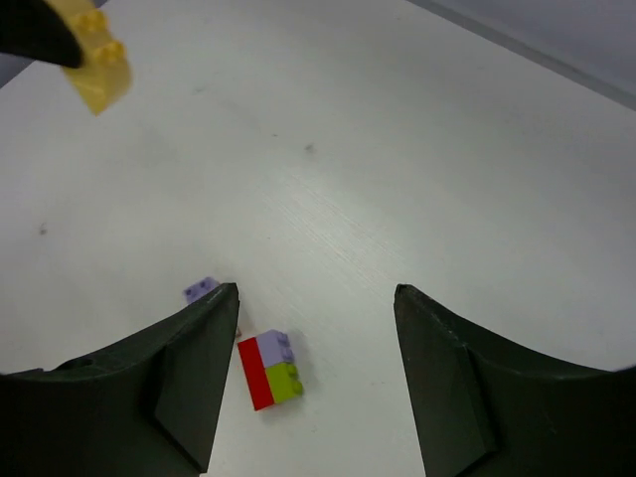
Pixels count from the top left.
Operator: Tell me the distance between the camera and the surface at (x=180, y=265). Round it. Say it as you would aloud.
Robot: Forty-four centimetres
Operator: Depth of the surface at (x=458, y=168) from the viewer? Round it. Say it as you would aloud.
Robot: Forty-three centimetres
Operator: How far away does the surface at (x=517, y=346) sit from the point where this was shot? Round it. Say it as you would aloud.
Robot: Eight centimetres
Operator: When you look at this picture and think about how far things are from the camera, which would you say is nearer, the surface at (x=430, y=454) or the surface at (x=256, y=36)?
Robot: The surface at (x=430, y=454)
Operator: The surface at (x=363, y=101) and the surface at (x=202, y=437): which one is nearer to the camera?
Robot: The surface at (x=202, y=437)
Operator: Could you tell me how far apart the surface at (x=202, y=437) and the surface at (x=180, y=265) really are? Round it. Say it as you would aloud.
Robot: Thirty-six centimetres
Operator: Based on this photo, what's the distance between the surface at (x=363, y=101) and the surface at (x=256, y=36)? Round it. Say it as you would aloud.
Robot: Twenty centimetres
